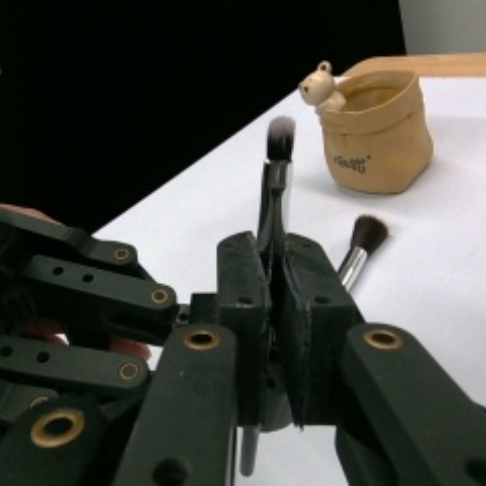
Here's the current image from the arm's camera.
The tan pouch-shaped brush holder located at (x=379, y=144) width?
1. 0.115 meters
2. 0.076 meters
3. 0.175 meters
2
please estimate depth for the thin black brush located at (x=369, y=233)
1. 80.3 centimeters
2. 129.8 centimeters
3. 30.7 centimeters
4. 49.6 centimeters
3
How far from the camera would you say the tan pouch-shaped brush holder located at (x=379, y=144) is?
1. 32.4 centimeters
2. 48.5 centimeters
1
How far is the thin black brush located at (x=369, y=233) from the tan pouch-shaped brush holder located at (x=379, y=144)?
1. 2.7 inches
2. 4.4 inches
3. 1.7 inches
1
